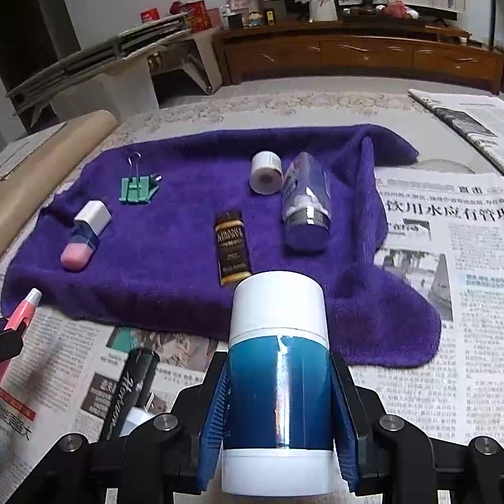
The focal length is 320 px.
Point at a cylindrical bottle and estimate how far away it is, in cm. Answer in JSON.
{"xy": [278, 427], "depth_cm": 8.6}
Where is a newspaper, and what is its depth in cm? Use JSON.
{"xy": [499, 130], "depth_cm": 33.3}
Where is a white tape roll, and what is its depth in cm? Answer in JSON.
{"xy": [264, 177], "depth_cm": 27.1}
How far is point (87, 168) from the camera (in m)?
0.339
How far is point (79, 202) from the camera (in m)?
0.322
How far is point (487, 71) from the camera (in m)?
1.361
